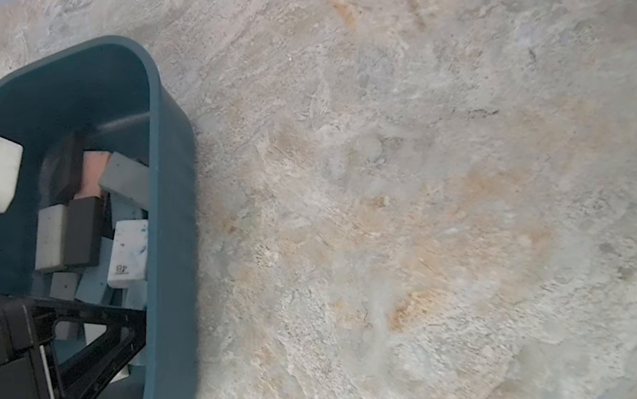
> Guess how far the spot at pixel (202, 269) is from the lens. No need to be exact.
~12 inches
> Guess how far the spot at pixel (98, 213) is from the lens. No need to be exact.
~13 inches
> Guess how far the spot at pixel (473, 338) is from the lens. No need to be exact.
~10 inches
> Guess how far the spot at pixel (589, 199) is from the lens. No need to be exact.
~10 inches
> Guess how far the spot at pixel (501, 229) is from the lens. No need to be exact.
~11 inches
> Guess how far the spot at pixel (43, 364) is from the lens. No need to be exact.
~8 inches
